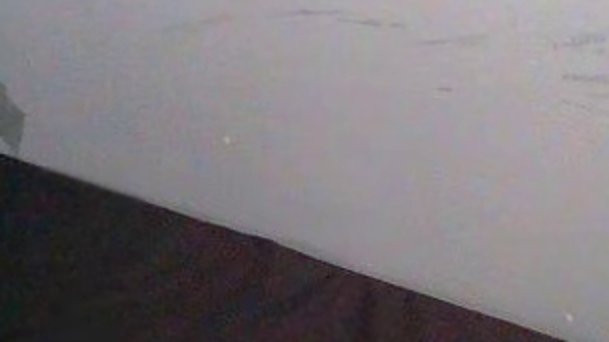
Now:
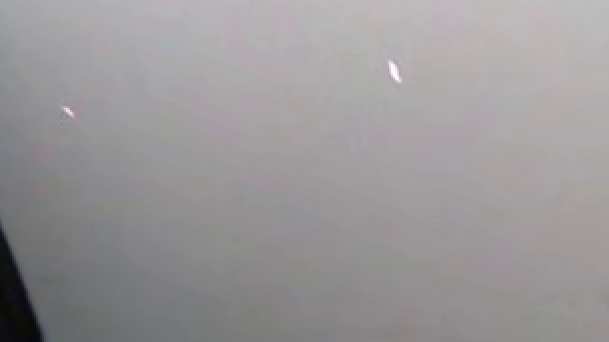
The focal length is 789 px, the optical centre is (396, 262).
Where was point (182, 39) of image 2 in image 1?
out of view
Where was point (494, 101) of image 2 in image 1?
out of view
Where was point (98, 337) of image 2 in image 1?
out of view
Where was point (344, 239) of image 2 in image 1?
out of view
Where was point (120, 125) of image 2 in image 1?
out of view
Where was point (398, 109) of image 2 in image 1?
out of view
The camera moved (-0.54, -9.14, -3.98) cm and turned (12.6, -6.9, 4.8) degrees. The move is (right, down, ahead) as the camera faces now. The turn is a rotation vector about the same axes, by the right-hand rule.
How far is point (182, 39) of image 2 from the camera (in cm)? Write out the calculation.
In image 1: out of view, so can't triangulate
Depth ≈ 61.5 cm
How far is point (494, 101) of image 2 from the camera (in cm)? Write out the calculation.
In image 1: out of view, so can't triangulate
Depth ≈ 44.6 cm
